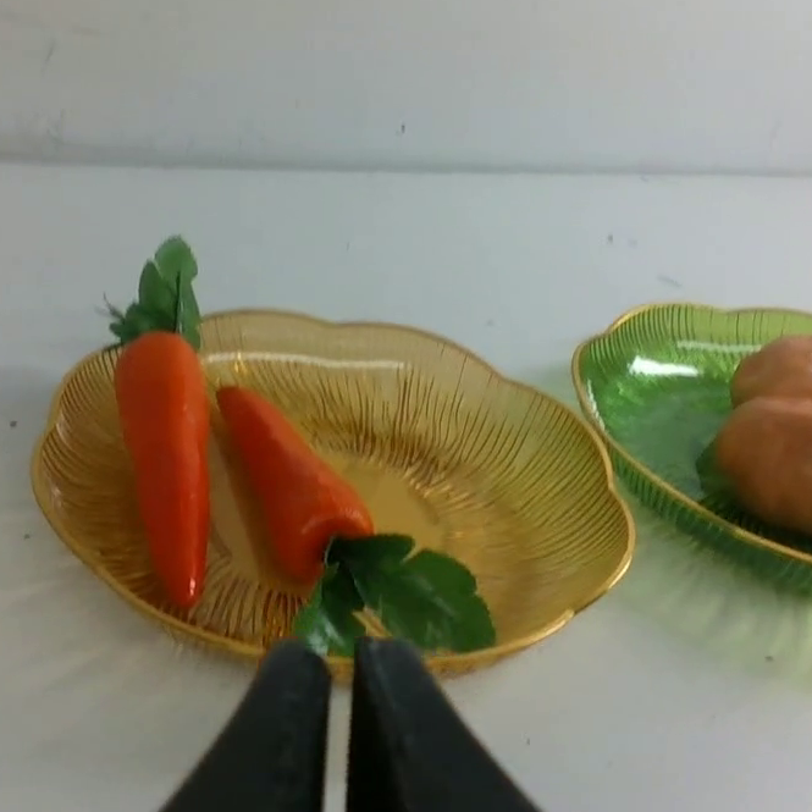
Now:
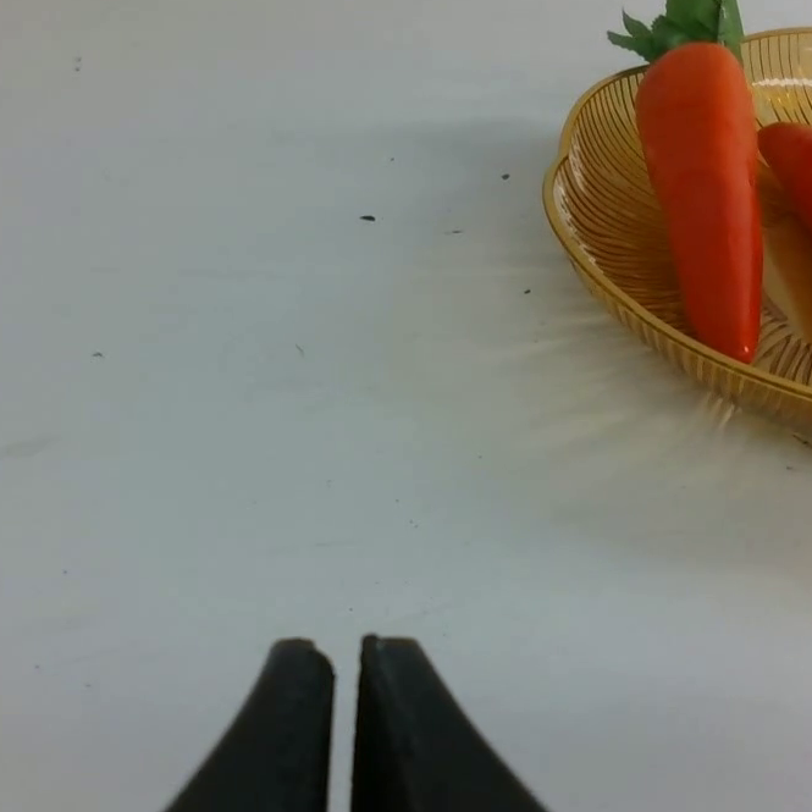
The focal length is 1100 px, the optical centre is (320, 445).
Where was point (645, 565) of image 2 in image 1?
[107, 789]
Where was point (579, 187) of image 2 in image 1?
[67, 448]
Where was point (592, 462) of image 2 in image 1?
[71, 697]
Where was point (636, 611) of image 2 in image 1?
out of view
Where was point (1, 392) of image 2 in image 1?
out of view
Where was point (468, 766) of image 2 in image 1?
on the gripper
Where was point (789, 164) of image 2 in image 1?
[236, 423]
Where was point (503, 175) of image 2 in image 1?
[12, 420]
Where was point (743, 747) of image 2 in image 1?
out of view
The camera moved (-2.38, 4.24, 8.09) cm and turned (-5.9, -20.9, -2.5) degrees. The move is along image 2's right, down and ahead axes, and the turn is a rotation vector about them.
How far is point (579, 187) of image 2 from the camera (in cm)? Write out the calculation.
Match in image 1: (67, 448)
Lens distortion: small
Corrected for the turn = (67, 448) rotated by (5.9, 20.9, 2.5) degrees = (476, 332)
Disparity in y = 332 - 187 = 145 px
Pixels from centre = 332 - 445 = -113 px
Depth = (focal length * move down - pixels from centre * move ahead) / disparity = (1100 * 4.24 - (-113) * 8.09) / 145 = (4664 - (-914.17)) / 145 = 5578.17 / 145 = 38.5 cm
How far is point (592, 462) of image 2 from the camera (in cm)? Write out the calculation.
Match in image 1: (71, 697)
Lens distortion: small
Corrected for the turn = (71, 697) rotated by (5.9, 20.9, 2.5) degrees = (470, 574)
Disparity in x = 470 - 592 = -122 px
Pixels from centre = 470 - 320 = 150 px
Depth = (focal length * move right - pixels from centre * move ahead) / disparity = (1100 * (-2.38) - 150 * 8.09) / (-122) = (-2618 - 1213.5) / (-122) = -3831.5 / (-122) = 31.4 cm
